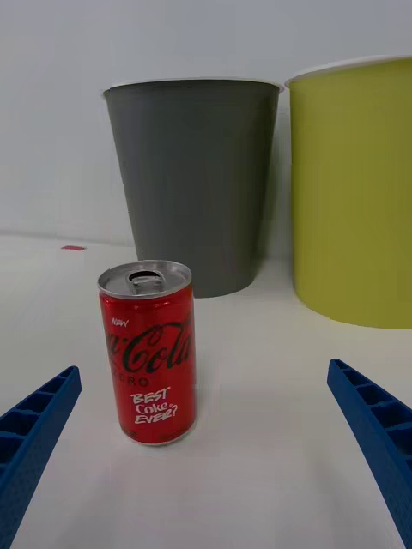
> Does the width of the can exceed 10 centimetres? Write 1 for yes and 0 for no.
0
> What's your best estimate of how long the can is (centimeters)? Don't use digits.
eleven centimetres
